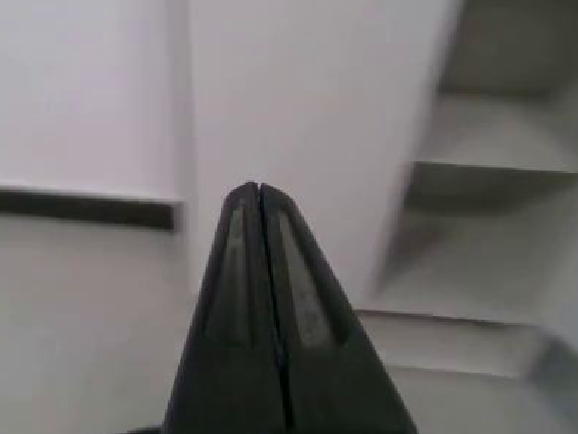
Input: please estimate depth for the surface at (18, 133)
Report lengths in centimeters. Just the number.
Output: 66.9
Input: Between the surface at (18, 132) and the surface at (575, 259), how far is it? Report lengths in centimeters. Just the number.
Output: 72.2
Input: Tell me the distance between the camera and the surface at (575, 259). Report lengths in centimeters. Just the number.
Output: 52.6
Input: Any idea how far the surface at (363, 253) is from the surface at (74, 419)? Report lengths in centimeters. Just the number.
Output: 38.3
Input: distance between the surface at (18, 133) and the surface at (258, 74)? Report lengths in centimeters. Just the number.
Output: 46.9
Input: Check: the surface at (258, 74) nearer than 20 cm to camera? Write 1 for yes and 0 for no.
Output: 0
